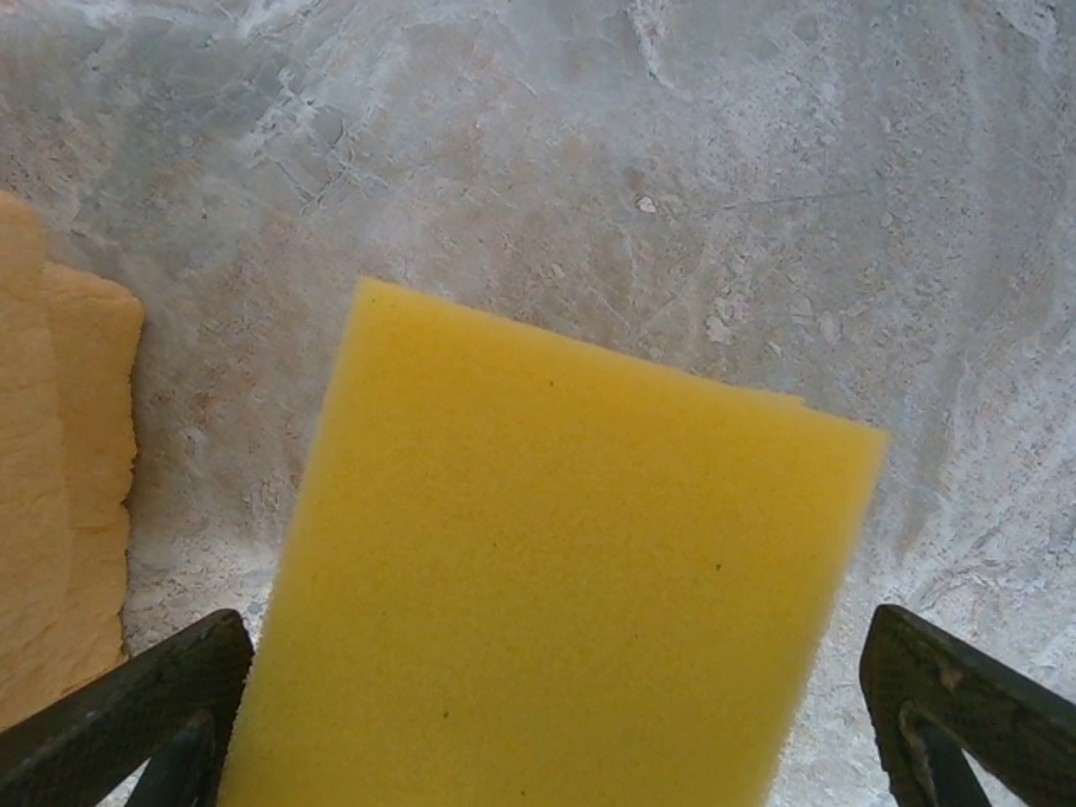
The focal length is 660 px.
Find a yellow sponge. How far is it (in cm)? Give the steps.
Position in the image: (555, 574)
Endpoints: (289, 540), (804, 685)
Apparent size = sqrt((804 - 289)**2 + (685 - 540)**2) = 535 px
True size ~ 6.4 cm
Depth = focal length * true size / apparent size = 660 * 6.4 / 535 = 7.9 cm
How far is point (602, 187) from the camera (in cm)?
13.4
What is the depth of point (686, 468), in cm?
7.8
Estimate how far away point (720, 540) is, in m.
0.078
